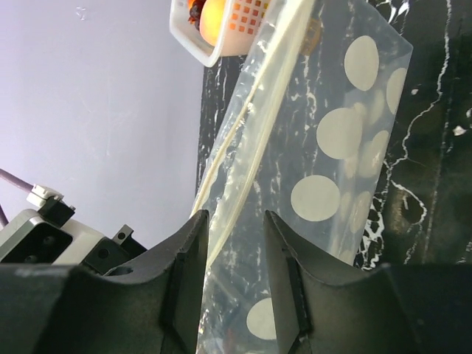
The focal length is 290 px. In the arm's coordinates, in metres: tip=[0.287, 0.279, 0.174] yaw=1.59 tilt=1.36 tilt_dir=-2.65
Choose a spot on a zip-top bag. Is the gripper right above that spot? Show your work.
Zip-top bag: pixel (324, 147)
Spot straight below the gripper: (235, 217)
Gap right in the image ≈ 0.001 m
Gap up in the image ≈ 0.044 m
Image right, in the arm's axes = (cos(yaw), sin(yaw)) = (cos(1.59), sin(1.59)) = (-0.019, 1.000)
Image up, in the arm's axes = (-sin(yaw), cos(yaw)) = (-1.000, -0.019)
Move = gap right × image right + gap up × image up = 0.001 × (-0.019, 1.000) + 0.044 × (-1.000, -0.019) = (-0.044, 0.000) m
Goal = tip + move = (0.287, 0.279) + (-0.044, 0.000) = (0.243, 0.279) m
Length of the move = √((-0.044)² + 0.000²) = 0.044 m
Lined up (within 0.02 m)? 0.044 ≥ 0.02, so no
